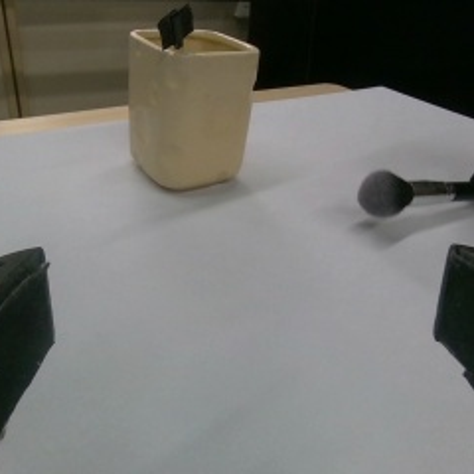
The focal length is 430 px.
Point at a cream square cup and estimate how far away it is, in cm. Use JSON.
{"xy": [190, 83], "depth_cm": 29.4}
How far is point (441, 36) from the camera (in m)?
1.046
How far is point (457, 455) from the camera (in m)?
0.183
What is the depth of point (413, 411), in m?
0.198
